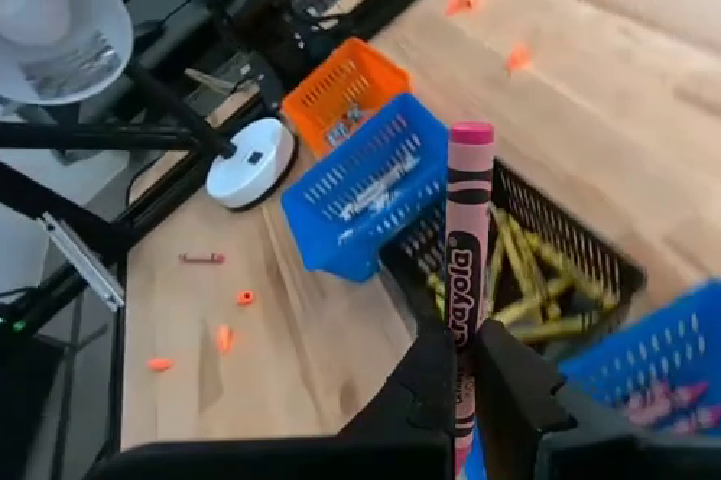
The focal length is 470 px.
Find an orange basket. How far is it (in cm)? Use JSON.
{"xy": [356, 80], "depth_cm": 54.3}
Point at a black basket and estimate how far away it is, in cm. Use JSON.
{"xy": [413, 252], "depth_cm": 35.1}
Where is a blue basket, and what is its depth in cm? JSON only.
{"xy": [372, 185], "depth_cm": 45.3}
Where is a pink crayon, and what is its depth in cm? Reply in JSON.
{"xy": [471, 143], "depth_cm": 8.5}
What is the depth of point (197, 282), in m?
0.541
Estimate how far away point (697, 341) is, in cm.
23.7
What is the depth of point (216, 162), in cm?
60.4
